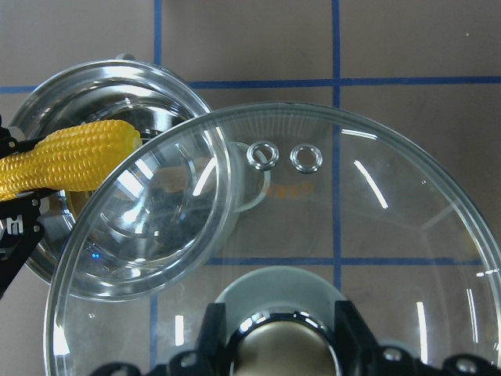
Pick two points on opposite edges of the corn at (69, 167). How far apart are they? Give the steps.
True size ≈ 5.0 cm
Edges: (64, 128), (73, 190)
Size in pixels = √((73 − 64)² + (190 − 128)²) = 63 px
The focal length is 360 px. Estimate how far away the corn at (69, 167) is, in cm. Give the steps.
Distance from the camera = focal length × true size ÷ size in pixels = 360 × 5.0 ÷ 63 = 28.6 cm
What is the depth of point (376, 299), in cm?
46.3
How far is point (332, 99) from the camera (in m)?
0.481
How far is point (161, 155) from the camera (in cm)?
21.4
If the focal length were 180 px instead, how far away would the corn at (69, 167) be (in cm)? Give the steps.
Distance from the camera = focal length × true size ÷ size in pixels = 180 × 5.0 ÷ 63 = 14.3 cm
